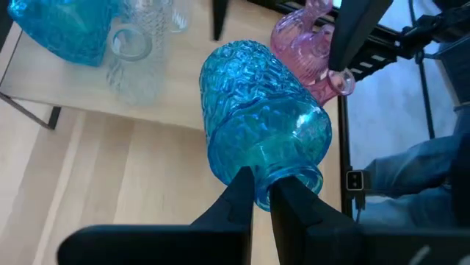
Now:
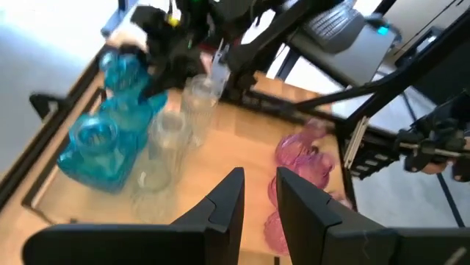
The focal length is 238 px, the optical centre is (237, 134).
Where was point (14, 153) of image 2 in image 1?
out of view
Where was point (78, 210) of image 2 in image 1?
[52, 94]
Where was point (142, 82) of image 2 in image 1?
out of view
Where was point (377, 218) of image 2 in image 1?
[358, 125]
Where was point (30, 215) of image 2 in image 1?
[4, 107]
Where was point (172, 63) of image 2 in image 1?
out of view
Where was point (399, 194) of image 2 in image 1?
[383, 104]
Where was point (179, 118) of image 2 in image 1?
out of view
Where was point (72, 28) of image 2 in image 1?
out of view
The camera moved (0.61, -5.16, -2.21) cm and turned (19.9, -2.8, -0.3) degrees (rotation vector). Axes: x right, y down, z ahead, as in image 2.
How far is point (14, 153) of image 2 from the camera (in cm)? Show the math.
In image 1: out of view, so can't triangulate
Depth ≈ 118.5 cm
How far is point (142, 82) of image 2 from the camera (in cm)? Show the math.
In image 1: out of view, so can't triangulate
Depth ≈ 37.1 cm
